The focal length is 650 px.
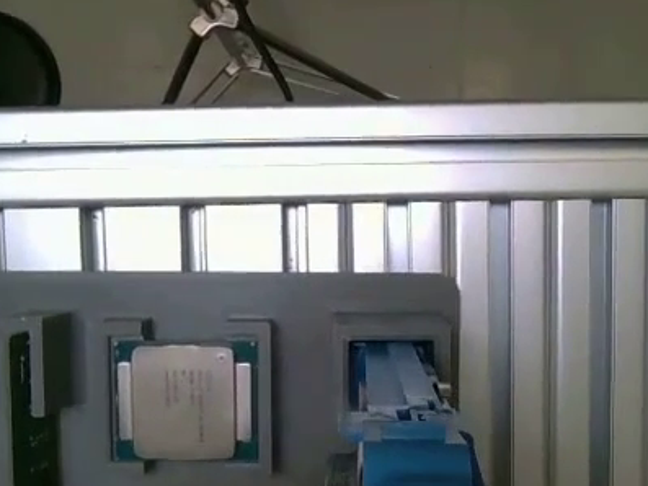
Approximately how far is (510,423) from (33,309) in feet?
0.625

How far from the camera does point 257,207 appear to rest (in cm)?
25.7

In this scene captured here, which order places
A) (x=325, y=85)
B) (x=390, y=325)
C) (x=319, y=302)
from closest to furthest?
(x=390, y=325)
(x=319, y=302)
(x=325, y=85)

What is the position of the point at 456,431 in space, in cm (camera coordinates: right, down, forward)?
(2.7, 3.9, 12.9)

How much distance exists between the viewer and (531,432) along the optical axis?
0.825 ft

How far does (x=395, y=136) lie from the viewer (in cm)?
25.7

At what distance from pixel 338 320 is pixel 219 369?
47 millimetres

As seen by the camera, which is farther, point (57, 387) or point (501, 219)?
point (501, 219)

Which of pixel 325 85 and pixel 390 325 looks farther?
pixel 325 85

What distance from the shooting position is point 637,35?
1091 millimetres

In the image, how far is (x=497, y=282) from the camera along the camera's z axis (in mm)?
255

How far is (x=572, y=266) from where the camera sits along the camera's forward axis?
0.255 m

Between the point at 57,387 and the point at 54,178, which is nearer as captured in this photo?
the point at 57,387

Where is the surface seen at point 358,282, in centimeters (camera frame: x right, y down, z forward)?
(1.3, 1.6, 24.8)

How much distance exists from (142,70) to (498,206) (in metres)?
0.968

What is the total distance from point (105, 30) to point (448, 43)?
57.4 cm

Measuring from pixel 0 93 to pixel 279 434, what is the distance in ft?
3.358

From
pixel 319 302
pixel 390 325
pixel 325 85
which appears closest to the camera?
pixel 390 325

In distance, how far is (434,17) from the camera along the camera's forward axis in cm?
110.2

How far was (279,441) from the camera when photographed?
24.3 centimetres

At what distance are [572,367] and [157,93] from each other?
3.214 ft

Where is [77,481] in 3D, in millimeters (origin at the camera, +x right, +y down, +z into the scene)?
(-95, 92, 246)

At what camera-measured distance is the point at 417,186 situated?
25.6 centimetres
